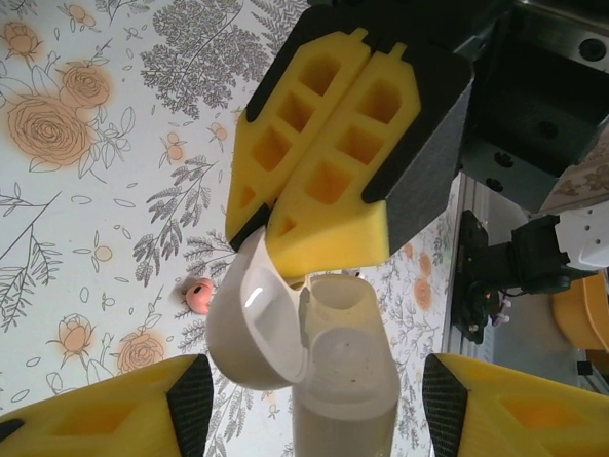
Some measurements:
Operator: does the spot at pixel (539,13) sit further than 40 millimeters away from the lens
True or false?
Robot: true
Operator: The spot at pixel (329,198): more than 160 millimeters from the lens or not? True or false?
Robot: false
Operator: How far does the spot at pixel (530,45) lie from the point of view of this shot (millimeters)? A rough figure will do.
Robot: 103 millimeters
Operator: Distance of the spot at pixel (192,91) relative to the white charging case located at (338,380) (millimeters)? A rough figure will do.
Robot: 281 millimeters
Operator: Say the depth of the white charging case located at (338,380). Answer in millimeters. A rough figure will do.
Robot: 87 millimeters
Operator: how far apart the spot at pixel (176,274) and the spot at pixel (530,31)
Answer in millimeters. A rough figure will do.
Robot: 231 millimeters
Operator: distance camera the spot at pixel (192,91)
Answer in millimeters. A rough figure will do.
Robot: 312 millimeters
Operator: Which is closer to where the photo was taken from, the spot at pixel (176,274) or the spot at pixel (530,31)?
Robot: the spot at pixel (530,31)
